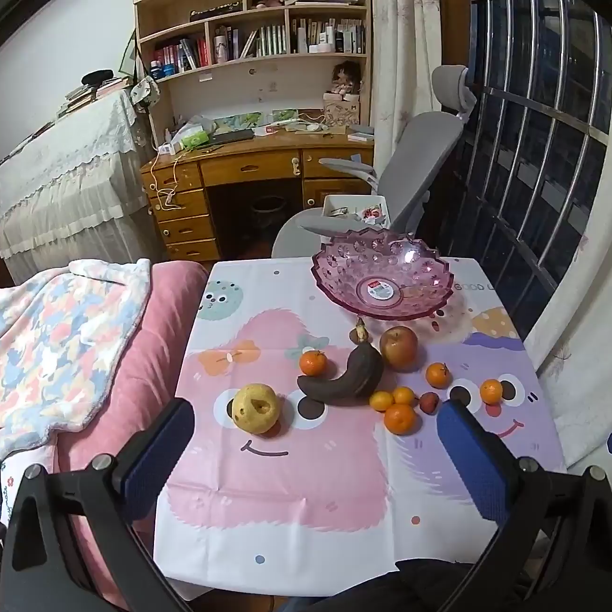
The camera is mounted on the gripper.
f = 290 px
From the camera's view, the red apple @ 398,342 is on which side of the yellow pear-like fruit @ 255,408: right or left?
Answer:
right
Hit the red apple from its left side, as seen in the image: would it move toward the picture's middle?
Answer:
no
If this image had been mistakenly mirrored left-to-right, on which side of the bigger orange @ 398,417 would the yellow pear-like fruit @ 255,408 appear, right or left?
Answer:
right
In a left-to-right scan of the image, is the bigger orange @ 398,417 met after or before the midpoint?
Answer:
after
